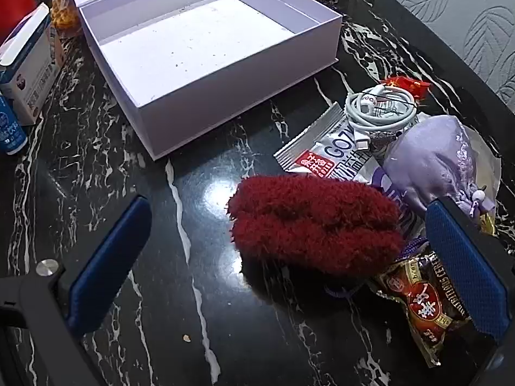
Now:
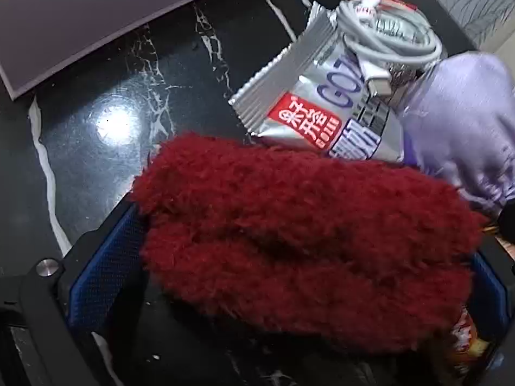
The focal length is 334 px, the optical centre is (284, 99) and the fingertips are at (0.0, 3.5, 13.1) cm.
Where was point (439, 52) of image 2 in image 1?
[409, 119]
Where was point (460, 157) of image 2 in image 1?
[415, 183]
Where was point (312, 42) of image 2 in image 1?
[326, 122]
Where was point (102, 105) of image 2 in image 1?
[212, 165]
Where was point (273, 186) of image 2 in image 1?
[282, 187]
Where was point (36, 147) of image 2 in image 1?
[170, 188]
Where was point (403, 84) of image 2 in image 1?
[389, 142]
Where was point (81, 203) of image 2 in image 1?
[198, 218]
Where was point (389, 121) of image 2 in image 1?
[368, 163]
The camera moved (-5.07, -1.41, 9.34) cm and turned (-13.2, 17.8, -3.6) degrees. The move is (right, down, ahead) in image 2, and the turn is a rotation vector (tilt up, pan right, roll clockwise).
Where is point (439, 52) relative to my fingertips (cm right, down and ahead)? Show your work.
Same point in image 1: (409, 119)
Lens distortion: large, but it has little effect on this depth
Corrected for the turn = (409, 119) rotated by (13.2, -17.8, 3.6) degrees = (301, 46)
Disparity in x = 301 - 439 = -138 px
Pixels from centre = 301 - 284 = 17 px
Depth = (focal length × move right - pixels from centre × move ahead) / disparity = (334 × (-5.07) - 17 × 9.34) / (-138) = (-1693.38 - 158.78) / (-138) = -1852.16 / (-138) = 13.4 cm
Right of the camera ≈ 6.8 cm
Down from the camera ≈ -2.0 cm
Offset = (right, down, depth) - fingertips = (6.8, -2.0, 13.4) - (0.0, 3.5, 13.1) = (6.8, -5.5, 0.3) cm
Between the fingers? no
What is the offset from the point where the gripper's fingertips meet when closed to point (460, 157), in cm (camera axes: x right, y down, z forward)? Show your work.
Same point in image 1: (415, 183)
Lens distortion: large, but it has little effect on this depth
Corrected for the turn = (415, 183) rotated by (13.2, -17.8, 3.6) degrees = (300, 105)
Disparity in x = 300 - 460 = -160 px
Pixels from centre = 300 - 284 = 16 px
Depth = (focal length × move right - pixels from centre × move ahead) / disparity = (334 × (-5.07) - 16 × 9.34) / (-160) = (-1693.38 - 149.44) / (-160) = -1842.82 / (-160) = 11.5 cm
Right of the camera ≈ 6.8 cm
Down from the camera ≈ 2.2 cm
Offset = (right, down, depth) - fingertips = (6.8, 2.2, 11.5) - (0.0, 3.5, 13.1) = (6.8, -1.3, -1.6) cm
Between the fingers? no
